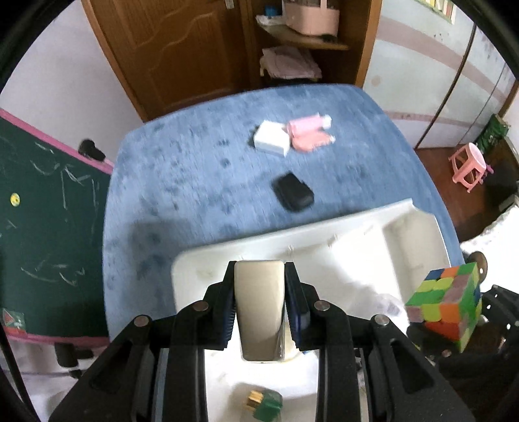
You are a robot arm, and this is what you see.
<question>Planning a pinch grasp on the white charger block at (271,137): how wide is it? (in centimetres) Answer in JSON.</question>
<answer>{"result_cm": 6.0}</answer>
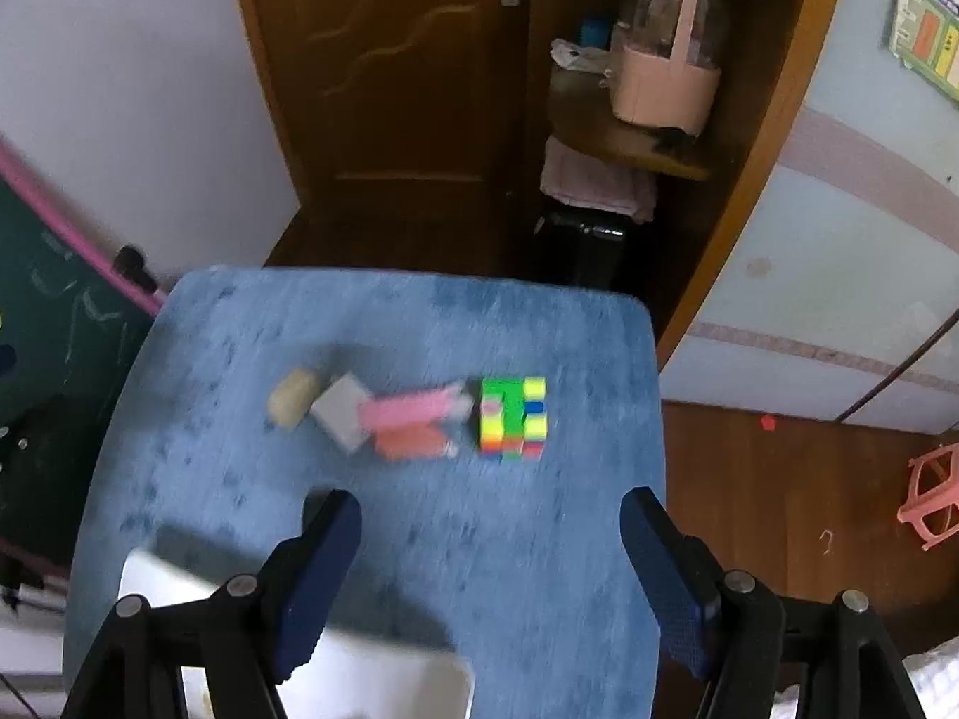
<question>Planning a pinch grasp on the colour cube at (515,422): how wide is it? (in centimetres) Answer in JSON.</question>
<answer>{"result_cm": 5.5}</answer>
